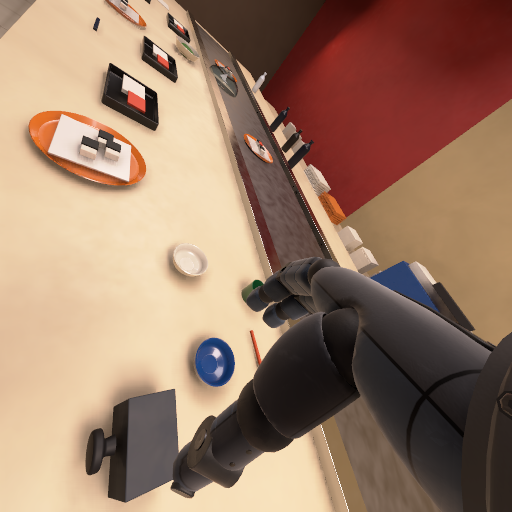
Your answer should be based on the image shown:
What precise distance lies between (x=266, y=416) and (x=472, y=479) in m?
0.050

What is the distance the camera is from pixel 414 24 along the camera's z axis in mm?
2413

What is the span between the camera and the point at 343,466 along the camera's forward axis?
0.554 metres

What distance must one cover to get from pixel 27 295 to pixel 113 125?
617 millimetres

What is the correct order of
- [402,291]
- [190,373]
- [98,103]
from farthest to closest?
1. [402,291]
2. [98,103]
3. [190,373]

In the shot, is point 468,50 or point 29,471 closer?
point 29,471

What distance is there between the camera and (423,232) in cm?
201.0

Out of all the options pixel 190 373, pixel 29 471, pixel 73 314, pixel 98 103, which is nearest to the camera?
pixel 29 471

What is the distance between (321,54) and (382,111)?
5.602 feet

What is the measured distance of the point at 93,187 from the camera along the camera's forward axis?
1.846ft

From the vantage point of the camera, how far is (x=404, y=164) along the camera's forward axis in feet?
7.317

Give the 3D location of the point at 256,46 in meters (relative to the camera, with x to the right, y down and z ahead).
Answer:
(0.009, -3.775, 4.043)

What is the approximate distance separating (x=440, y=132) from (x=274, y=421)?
9.379ft

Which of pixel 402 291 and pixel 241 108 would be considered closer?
pixel 402 291

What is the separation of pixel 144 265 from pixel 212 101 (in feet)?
4.622

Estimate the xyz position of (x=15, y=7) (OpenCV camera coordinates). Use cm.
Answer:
(-223.2, -230.6, 208.2)

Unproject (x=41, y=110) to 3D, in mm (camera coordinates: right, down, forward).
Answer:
(-559, -379, 584)

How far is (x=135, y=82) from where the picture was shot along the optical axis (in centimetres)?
90.7

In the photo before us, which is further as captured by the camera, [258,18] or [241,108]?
[258,18]

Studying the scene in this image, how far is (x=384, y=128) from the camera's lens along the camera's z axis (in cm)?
244.6

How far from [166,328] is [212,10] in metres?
5.078

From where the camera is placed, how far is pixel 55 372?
13.63 inches

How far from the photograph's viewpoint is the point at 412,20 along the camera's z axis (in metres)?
2.437
